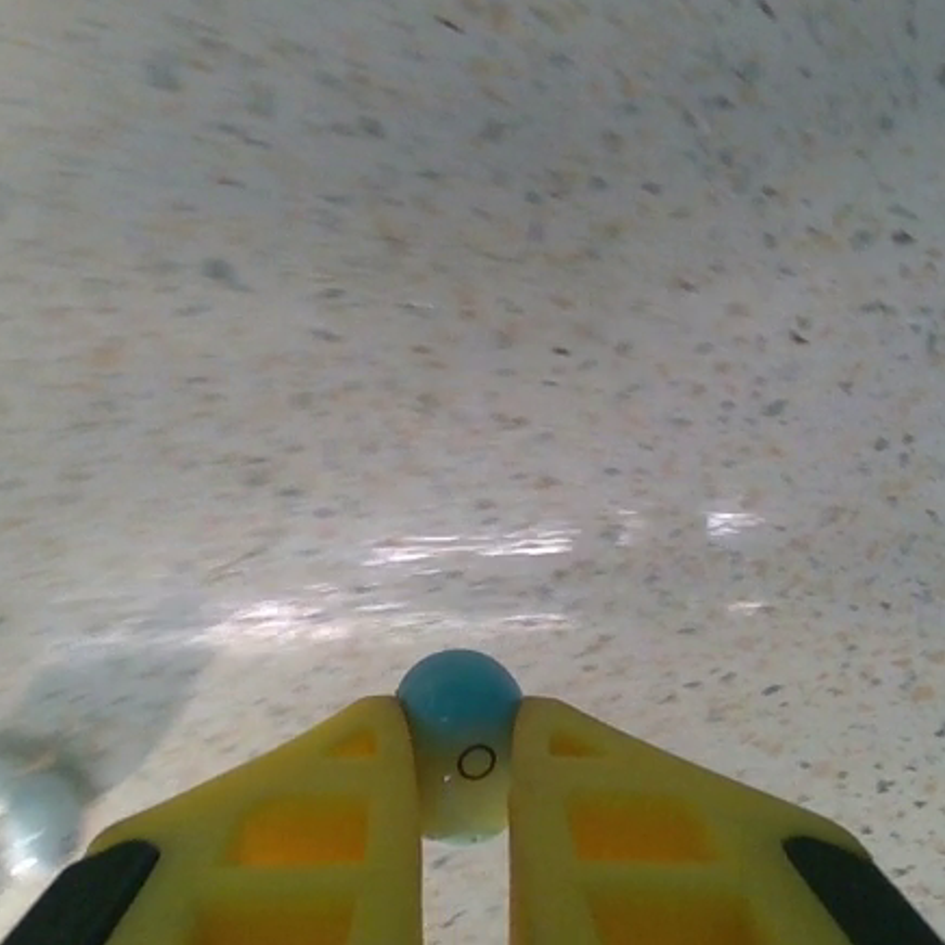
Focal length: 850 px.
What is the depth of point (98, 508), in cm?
15.9
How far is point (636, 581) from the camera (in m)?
0.161
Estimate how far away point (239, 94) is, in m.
0.135
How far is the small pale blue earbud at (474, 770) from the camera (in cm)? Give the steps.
Physical span: about 1.9 cm
Edges: (450, 652), (489, 838)
Apparent span = sqrt((489 - 450)^2 + (838 - 652)^2) = 190 px
Depth = focal length * physical span / apparent span = 850 * 1.9 / 190 = 8.5 cm
